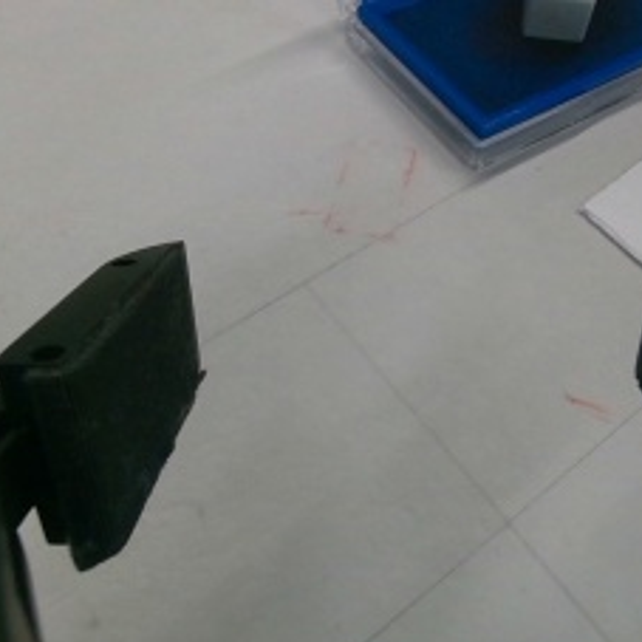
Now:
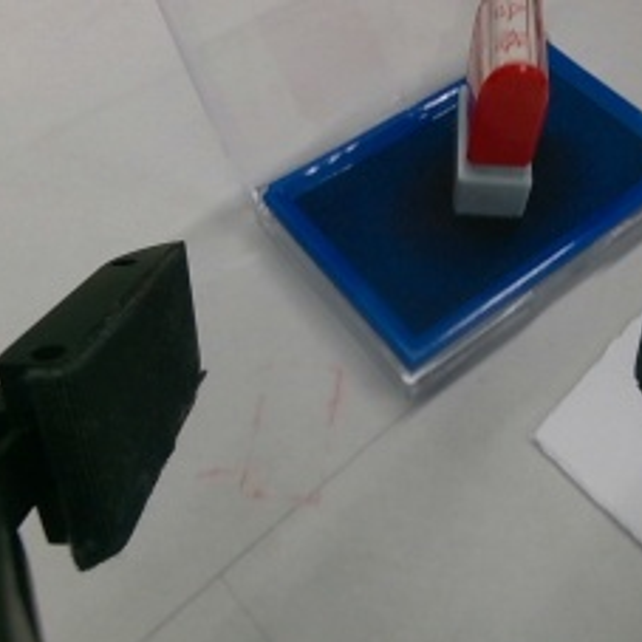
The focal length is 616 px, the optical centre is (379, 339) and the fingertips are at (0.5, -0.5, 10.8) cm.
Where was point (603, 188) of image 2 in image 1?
out of view
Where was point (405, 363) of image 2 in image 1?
[476, 133]
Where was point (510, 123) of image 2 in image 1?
out of view
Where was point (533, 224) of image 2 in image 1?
[591, 48]
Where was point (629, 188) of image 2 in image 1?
out of view
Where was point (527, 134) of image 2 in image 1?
out of view
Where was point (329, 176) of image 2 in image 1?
[417, 1]
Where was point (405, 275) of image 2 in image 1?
[479, 73]
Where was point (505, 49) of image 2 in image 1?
out of view
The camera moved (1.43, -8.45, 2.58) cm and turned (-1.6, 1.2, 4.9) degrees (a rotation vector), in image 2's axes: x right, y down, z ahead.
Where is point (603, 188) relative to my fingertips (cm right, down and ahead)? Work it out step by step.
In image 1: out of view, so can't triangulate
Estimated depth ≈ 20.9 cm
Right of the camera = (x − centre x) × depth / focal length = (603 − 379) × 20.9 / 616 = 7.6 cm
Down from the camera = (y − centre y) × depth / focal length = (188 − 339) × 20.9 / 616 = -5.1 cm
From the fingertips = (right, down, depth) − fingertips = (7.6, -5.1, 20.9) − (0.5, -0.5, 10.8) = (7.1, -4.6, 10.1) cm
Would closing now pinch that exact spot? no
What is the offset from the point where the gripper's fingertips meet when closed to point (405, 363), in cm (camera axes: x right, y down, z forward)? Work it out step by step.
In image 1: (476, 133)
Lens distortion: small
Without the rotation = (476, 133) rotated by (1.6, -1.2, -4.9) degrees = (445, 107)
Parallax in y = 107 − 363 = -256 px
Pixels from centre = 107 − 339 = -232 px
Depth = (focal length × move down − pixels from centre × move ahead) / parallax = (616 × (-8.45) − (-232) × 2.58) / (-256) = (-5205.2 − (-598.56)) / (-256) = -4606.64 / (-256) = 18.0 cm
Right of the camera = (x − centre x) × depth / focal length = (405 − 379) × 18.0 / 616 = 0.8 cm
Down from the camera = (y − centre y) × depth / focal length = (363 − 339) × 18.0 / 616 = 0.7 cm
From the fingertips = (right, down, depth) − fingertips = (0.8, 0.7, 18.0) − (0.5, -0.5, 10.8) = (0.3, 1.2, 7.2) cm
Would closing now pinch that exact spot? no
